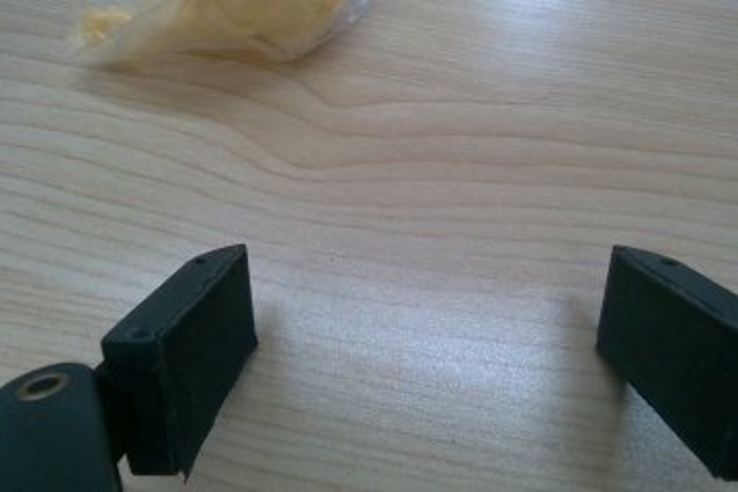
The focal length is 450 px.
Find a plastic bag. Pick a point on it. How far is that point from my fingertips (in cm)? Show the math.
Where the fingertips would meet: at (421, 271), depth ≈ 11.2 cm
Plastic bag: at (279, 27), depth ≈ 13.8 cm
Forward = object depth − fingertip depth = 13.8 − 11.2 = 2.6 cm
Right of the fingertips ≈ -4.2 cm
Down from the fingertips ≈ -7.4 cm
Total distance = √(forward² + right² + down²) = √(2.6² + (-4.2)² + (-7.4)²) = 8.9 cm
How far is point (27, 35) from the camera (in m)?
0.155
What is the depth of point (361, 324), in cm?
10.6
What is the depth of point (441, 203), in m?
0.121
